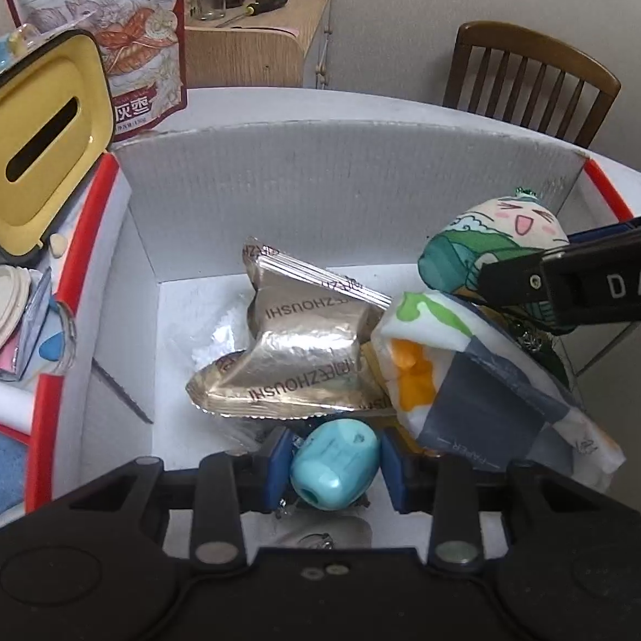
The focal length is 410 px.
> how wide the turquoise bead-like charm at 336,462 is?
A) 27 millimeters
B) 47 millimeters
C) 16 millimeters
A
> From this vantage point, how far off is the turquoise bead-like charm at 336,462?
A) 131 millimeters
B) 246 millimeters
A
> What's the depth to the silver foil packet at 312,319?
A) 173 millimeters
B) 1141 millimeters
C) 608 millimeters
D) 324 millimeters
A
